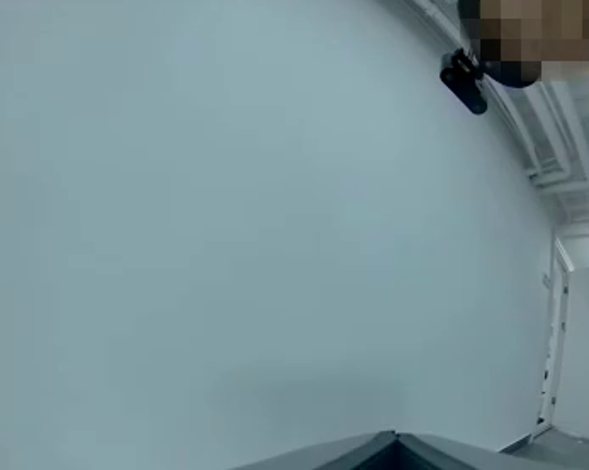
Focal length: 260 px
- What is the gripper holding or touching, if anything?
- Nothing that can be seen
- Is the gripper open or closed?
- Can't tell from this view
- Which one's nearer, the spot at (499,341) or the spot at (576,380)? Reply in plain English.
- the spot at (499,341)
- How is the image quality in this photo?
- The image is rather soft, with a cool bluish tint and a pixelated patch in the top right corner.
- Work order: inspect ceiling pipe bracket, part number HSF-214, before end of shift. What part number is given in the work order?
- HSF-214
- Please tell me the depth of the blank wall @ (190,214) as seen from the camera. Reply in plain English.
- Maybe 24.8 inches.
